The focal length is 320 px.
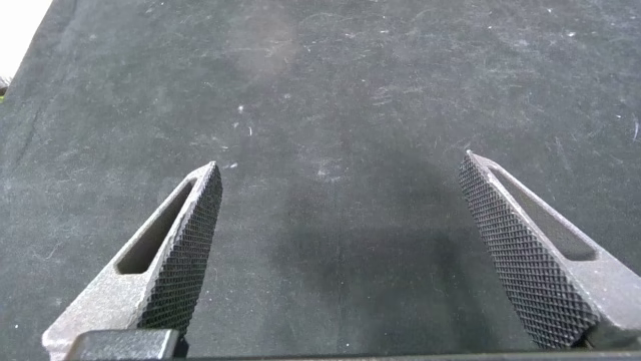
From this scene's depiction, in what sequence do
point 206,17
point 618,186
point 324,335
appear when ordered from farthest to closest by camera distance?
1. point 206,17
2. point 618,186
3. point 324,335

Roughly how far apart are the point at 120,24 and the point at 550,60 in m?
0.419

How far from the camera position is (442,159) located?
240 millimetres

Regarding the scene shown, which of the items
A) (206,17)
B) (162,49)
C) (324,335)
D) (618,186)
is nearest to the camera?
(324,335)

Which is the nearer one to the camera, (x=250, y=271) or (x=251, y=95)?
(x=250, y=271)

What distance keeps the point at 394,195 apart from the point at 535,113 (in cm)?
14.6

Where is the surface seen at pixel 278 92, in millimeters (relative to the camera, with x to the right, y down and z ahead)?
(-30, -74, 277)

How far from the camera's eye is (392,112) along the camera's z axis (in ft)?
0.865

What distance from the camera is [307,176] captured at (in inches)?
9.19

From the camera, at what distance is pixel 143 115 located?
266 millimetres

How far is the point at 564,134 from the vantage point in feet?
0.827

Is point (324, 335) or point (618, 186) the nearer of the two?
point (324, 335)

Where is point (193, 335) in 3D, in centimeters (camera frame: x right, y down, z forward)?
(-6.8, 8.8, 18.2)

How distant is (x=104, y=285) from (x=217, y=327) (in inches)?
5.03

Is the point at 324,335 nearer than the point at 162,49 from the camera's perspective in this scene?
Yes

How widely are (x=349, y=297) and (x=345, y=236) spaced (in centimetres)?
3.8

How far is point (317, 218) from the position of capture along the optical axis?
8.56 inches

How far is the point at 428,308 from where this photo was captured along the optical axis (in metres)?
0.188

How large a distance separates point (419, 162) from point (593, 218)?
0.393 feet

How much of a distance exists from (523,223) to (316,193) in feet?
0.501

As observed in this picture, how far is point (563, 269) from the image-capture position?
0.231ft

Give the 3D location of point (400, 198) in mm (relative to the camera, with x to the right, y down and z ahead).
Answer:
(59, 13, 224)

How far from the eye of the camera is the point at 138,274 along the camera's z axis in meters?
0.074
